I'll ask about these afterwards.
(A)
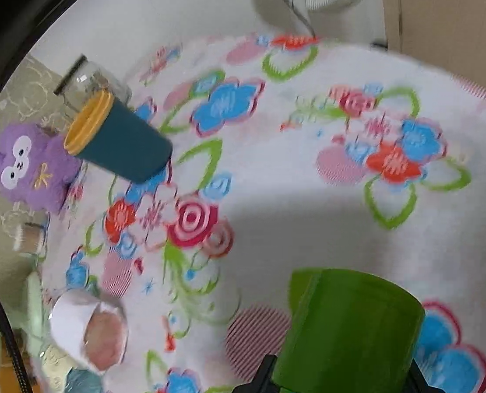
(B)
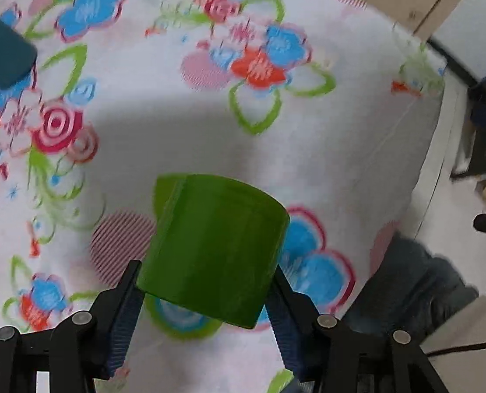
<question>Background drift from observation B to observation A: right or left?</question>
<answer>right</answer>
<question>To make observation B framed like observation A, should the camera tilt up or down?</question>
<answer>up</answer>
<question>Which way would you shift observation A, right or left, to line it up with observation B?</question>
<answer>left</answer>
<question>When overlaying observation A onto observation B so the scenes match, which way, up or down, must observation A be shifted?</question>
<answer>up</answer>
